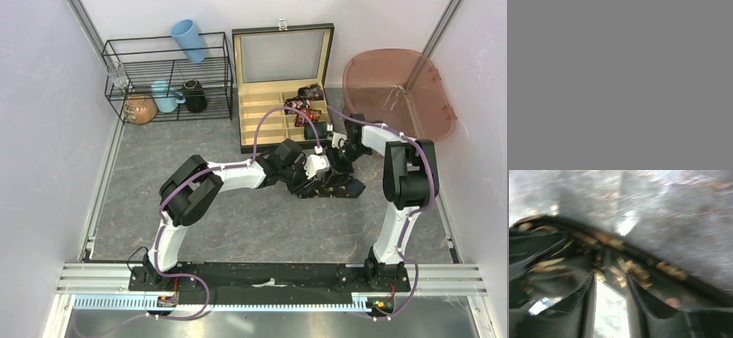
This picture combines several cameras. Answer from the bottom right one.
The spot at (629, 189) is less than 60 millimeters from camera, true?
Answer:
no
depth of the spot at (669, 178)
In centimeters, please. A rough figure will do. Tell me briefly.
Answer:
The spot at (669, 178) lies at roughly 9 centimeters from the camera.
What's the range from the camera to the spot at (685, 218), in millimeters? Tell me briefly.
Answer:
The spot at (685, 218) lies at roughly 99 millimeters from the camera.
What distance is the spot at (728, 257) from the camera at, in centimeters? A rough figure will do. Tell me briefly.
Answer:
The camera sees the spot at (728, 257) at a depth of 10 centimeters.
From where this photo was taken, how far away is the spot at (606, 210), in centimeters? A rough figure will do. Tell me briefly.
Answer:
In this image, the depth of the spot at (606, 210) is roughly 13 centimeters.
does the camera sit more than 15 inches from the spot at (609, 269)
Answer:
no
